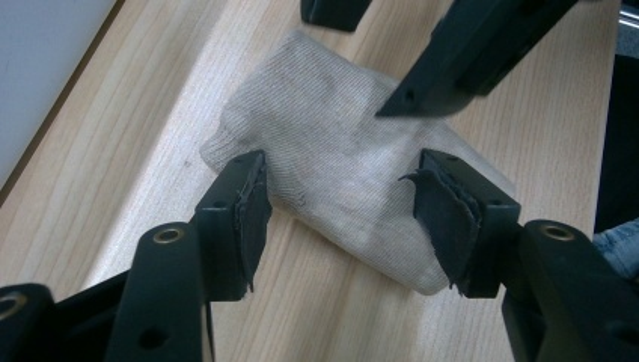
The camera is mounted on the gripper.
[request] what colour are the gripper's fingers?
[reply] black
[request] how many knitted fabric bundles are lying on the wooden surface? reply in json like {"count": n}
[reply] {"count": 1}
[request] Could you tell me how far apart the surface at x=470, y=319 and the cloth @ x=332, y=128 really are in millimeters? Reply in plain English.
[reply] Close to 86 millimetres.
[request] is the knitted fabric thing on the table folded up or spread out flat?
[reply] folded up
